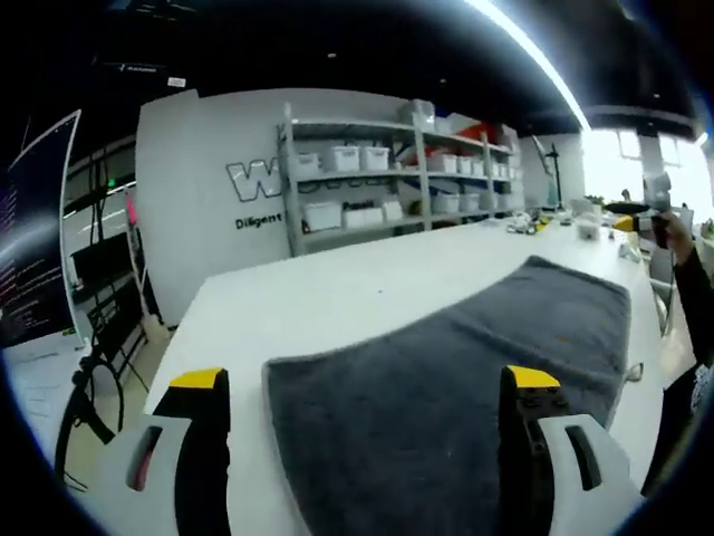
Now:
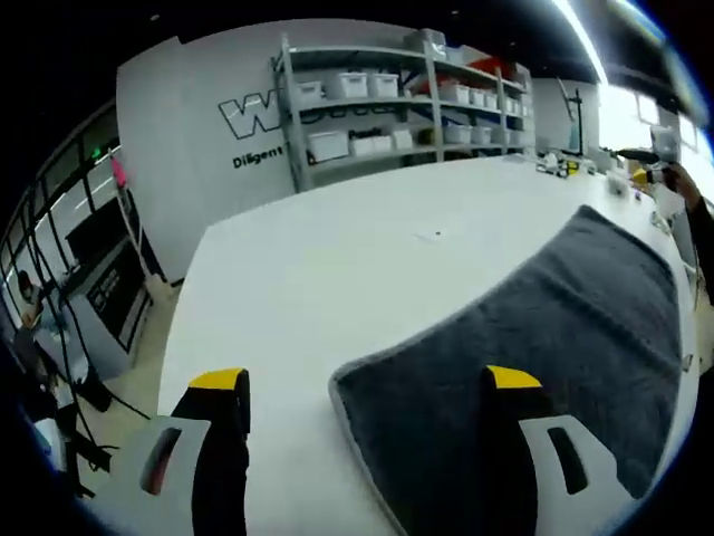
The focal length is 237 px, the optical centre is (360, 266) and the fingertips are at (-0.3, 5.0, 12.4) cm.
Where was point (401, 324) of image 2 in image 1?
[329, 345]
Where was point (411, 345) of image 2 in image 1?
[326, 356]
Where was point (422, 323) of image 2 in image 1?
[341, 344]
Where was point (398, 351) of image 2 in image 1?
[316, 358]
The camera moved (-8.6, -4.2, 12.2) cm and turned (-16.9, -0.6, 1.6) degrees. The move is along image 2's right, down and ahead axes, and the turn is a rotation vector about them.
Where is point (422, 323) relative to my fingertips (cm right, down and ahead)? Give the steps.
Same point in image 1: (341, 344)
Lens distortion: small
With the camera's turn undone = (341, 344) rotated by (16.9, 0.6, -1.6) degrees = (346, 272)
Shift in x = 346 - 422 = -76 px
Pixels from centre = 346 - 360 = -14 px
Depth = (focal length * move right - pixels from centre * move ahead) / shift = (237 * (-8.6) - (-14) * 12.2) / (-76) = (-2038.2 - (-170.8)) / (-76) = -1867.4 / (-76) = 24.6 cm
Right of the camera: about 6.6 cm
Down from the camera: about 6.1 cm
Offset = (right, down, depth) - fingertips = (6.6, 6.1, 24.6) - (-0.3, 5.0, 12.4) = (6.9, 1.1, 12.2) cm
Between the fingers? no
